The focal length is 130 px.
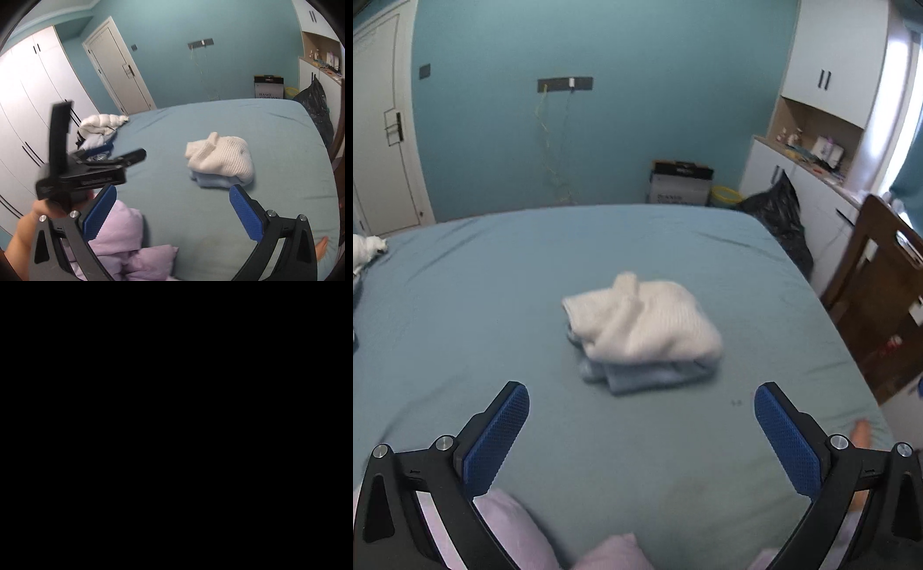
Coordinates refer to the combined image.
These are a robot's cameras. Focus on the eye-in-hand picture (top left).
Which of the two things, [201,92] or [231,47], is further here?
[201,92]

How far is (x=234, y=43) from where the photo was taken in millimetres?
1192

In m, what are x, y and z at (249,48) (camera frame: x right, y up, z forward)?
(0.995, 1.310, 1.167)

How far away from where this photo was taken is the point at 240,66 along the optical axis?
1.396 m

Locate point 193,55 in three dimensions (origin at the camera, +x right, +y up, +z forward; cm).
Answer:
(28.0, 124.5, 147.6)

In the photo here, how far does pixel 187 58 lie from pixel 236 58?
68.3cm

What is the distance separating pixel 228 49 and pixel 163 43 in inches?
34.69

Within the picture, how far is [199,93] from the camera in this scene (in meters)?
1.879

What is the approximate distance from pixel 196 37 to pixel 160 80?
864 millimetres

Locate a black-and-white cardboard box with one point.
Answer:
[268,88]

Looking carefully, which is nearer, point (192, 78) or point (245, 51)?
point (245, 51)

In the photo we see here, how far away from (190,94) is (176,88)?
0.771 ft

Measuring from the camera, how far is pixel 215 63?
147.7 cm

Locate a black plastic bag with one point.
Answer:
(317, 108)

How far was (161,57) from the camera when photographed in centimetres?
157.5

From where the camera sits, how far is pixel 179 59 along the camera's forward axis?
1559mm

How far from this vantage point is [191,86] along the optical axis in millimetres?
1826

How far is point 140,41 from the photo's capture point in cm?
140.7
